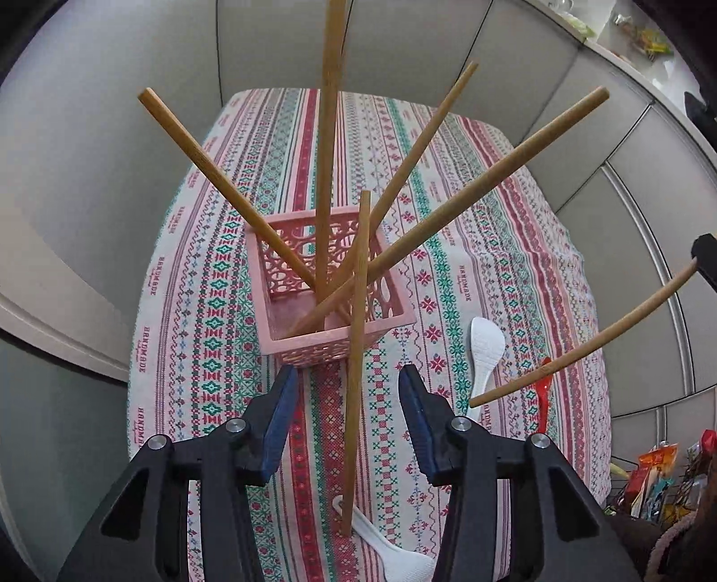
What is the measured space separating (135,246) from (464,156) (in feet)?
2.089

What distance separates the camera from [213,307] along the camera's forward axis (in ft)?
0.722

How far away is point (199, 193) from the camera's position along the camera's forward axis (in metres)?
0.270

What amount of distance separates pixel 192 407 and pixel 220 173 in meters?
0.176

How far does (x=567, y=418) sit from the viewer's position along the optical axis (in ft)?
0.782

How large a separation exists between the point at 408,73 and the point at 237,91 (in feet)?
1.913

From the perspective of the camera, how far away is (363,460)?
0.641ft

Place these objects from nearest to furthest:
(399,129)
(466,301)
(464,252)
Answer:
(466,301) → (464,252) → (399,129)

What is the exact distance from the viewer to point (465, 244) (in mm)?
306

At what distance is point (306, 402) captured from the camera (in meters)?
0.206

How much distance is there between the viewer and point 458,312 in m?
0.263

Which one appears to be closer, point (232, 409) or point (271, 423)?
point (271, 423)

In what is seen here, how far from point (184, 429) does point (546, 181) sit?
1.236 m

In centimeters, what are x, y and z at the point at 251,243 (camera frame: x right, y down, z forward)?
(-5.2, -3.1, 13.8)

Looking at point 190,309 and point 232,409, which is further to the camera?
point 190,309

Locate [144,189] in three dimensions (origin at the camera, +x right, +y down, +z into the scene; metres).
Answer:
(-0.421, -0.231, 0.411)

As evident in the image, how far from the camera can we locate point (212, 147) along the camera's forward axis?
0.304 m
